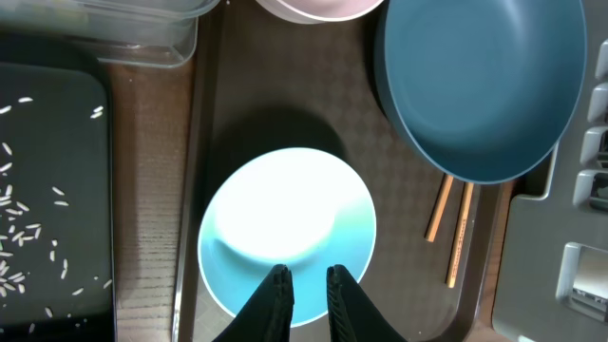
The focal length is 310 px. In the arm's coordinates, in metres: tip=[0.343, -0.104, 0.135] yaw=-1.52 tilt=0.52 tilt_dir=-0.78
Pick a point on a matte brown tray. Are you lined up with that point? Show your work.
Matte brown tray: at (283, 90)
Where the gripper would land: (230, 197)
Error right in the image ≈ 0.041 m
Error up in the image ≈ 0.078 m
Image right, in the arm's axes = (cos(yaw), sin(yaw)) = (cos(-1.52), sin(-1.52)) = (0.051, -0.999)
Image up, in the arm's axes = (-sin(yaw), cos(yaw)) = (0.999, 0.051)
Move = error right × image right + error up × image up = 0.041 × (0.051, -0.999) + 0.078 × (0.999, 0.051) = (0.080, -0.037) m
New position = tip + move = (0.343, -0.104) + (0.080, -0.037) = (0.423, -0.141) m
Length of the move = √(0.080² + (-0.037)²) = 0.088 m
Lined up (within 0.02 m)? 0.088 ≥ 0.02, so no
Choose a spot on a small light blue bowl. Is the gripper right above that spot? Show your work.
Small light blue bowl: at (292, 172)
Where the gripper would land: (230, 197)
Error right in the image ≈ 0.044 m
Error up in the image ≈ 0.018 m
Image right, in the arm's axes = (cos(yaw), sin(yaw)) = (cos(-1.52), sin(-1.52)) = (0.051, -0.999)
Image up, in the arm's axes = (-sin(yaw), cos(yaw)) = (0.999, 0.051)
Move = error right × image right + error up × image up = 0.044 × (0.051, -0.999) + 0.018 × (0.999, 0.051) = (0.020, -0.043) m
New position = tip + move = (0.343, -0.104) + (0.020, -0.043) = (0.363, -0.147) m
Length of the move = √(0.020² + (-0.043)²) = 0.047 m
Lined up (within 0.02 m)? 0.047 ≥ 0.02, so no
